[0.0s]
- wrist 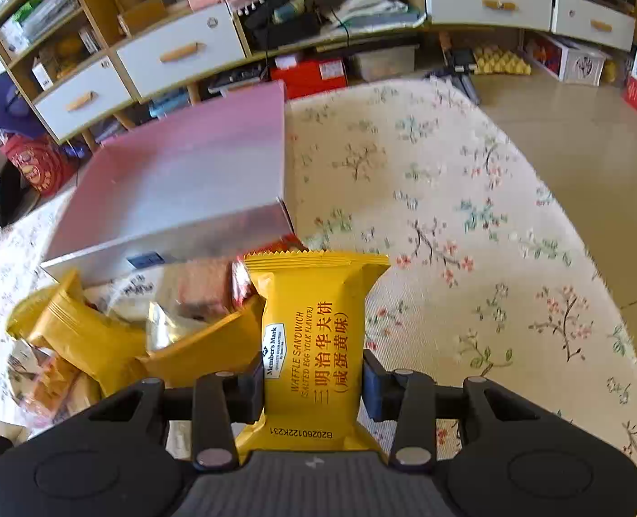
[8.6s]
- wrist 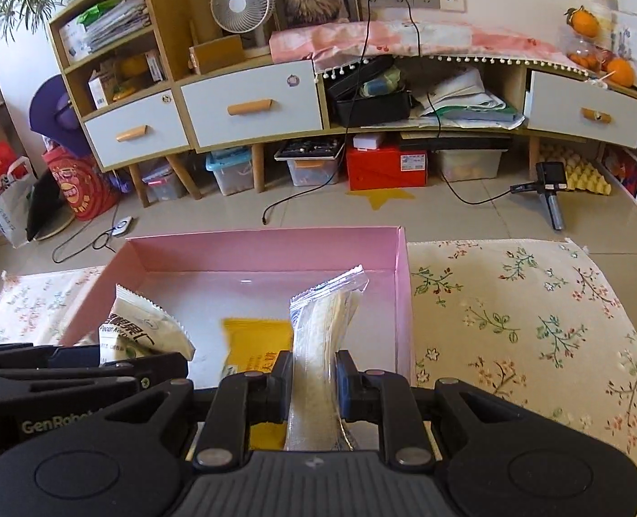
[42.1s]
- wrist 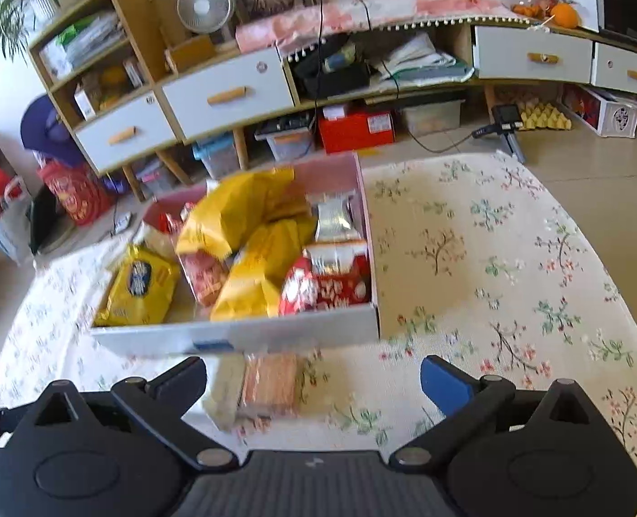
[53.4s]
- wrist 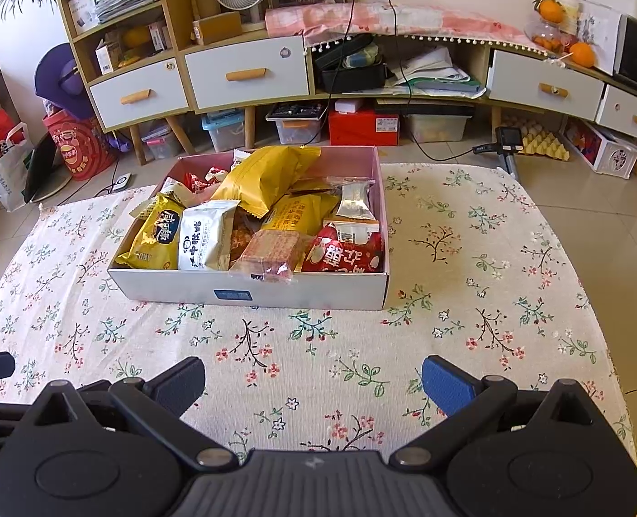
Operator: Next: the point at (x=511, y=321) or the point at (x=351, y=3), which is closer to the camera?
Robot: The point at (x=511, y=321).
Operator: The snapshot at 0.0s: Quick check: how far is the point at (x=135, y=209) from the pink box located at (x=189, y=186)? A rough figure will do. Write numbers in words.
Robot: Seven centimetres.
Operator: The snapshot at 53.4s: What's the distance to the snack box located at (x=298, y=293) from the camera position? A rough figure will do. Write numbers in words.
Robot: Twenty-six centimetres.
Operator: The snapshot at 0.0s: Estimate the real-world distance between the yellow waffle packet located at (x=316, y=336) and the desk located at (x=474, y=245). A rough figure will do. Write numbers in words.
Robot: Sixteen centimetres.
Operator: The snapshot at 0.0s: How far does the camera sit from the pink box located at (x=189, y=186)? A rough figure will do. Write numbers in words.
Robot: Thirty-two centimetres.
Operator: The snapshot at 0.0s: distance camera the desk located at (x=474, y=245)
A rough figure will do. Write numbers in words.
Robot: Twenty-two centimetres.
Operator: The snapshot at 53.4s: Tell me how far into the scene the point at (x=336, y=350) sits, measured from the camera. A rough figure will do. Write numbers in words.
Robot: Twenty-five centimetres.
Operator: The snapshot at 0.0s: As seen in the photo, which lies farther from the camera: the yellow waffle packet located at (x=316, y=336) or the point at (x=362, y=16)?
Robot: The point at (x=362, y=16).
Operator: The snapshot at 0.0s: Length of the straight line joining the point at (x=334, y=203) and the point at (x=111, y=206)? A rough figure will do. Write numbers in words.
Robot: Twenty-six centimetres.
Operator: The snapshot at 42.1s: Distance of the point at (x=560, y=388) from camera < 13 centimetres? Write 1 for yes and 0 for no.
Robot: 1
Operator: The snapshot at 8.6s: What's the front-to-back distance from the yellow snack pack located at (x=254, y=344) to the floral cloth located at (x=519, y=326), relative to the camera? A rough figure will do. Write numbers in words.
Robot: Three centimetres.
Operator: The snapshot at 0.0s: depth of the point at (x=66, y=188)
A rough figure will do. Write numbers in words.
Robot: One hundred eight centimetres.
